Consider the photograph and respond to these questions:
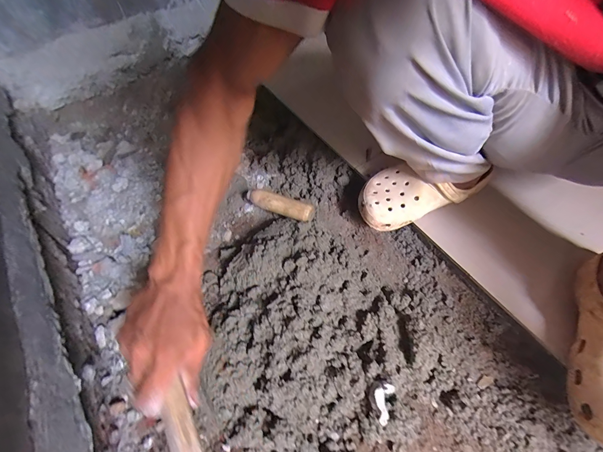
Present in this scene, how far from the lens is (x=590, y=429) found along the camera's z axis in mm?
327

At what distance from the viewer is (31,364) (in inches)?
11.46

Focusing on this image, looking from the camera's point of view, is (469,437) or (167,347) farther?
(469,437)

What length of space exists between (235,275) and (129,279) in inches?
7.63

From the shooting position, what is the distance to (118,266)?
1.678ft

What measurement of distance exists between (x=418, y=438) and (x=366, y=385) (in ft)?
0.302

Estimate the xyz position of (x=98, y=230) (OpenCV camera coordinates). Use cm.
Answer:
(-37.8, 0.8, 55.0)

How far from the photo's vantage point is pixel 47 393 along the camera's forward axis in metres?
0.290

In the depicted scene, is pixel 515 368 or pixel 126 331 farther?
pixel 515 368

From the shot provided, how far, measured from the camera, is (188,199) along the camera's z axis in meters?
0.319

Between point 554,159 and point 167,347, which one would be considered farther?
point 554,159

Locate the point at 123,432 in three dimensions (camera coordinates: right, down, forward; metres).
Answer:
(-0.227, 0.264, 0.376)

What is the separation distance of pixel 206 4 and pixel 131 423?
0.799 metres

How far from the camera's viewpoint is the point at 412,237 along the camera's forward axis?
514 millimetres

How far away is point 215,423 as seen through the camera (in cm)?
39.0

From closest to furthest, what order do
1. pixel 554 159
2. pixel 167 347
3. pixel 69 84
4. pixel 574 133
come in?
1. pixel 167 347
2. pixel 574 133
3. pixel 554 159
4. pixel 69 84

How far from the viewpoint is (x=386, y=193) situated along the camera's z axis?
0.491 metres

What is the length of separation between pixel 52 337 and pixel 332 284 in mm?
349

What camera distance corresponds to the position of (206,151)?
31.5cm

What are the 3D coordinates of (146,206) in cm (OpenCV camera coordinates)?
(-30.9, -3.8, 58.6)

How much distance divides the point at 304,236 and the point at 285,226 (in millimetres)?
44

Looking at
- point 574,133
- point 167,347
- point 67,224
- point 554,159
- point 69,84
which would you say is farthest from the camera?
point 69,84

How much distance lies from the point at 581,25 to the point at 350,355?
38.5 centimetres
